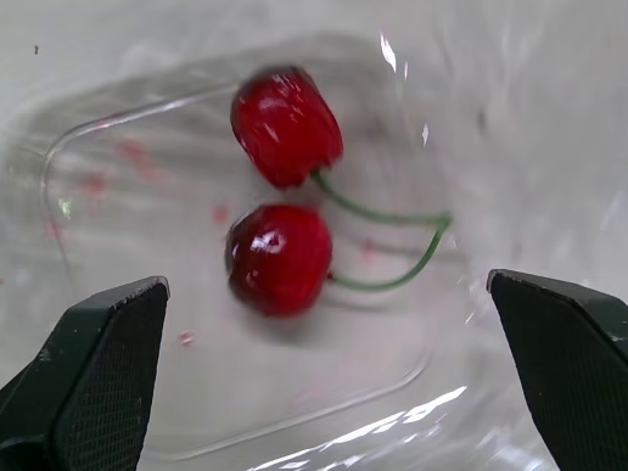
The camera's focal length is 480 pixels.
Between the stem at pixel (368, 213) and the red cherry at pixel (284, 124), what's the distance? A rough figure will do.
36 mm

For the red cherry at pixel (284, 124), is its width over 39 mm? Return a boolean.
false

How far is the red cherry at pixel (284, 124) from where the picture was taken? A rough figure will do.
124 mm

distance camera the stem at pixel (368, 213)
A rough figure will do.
139 mm

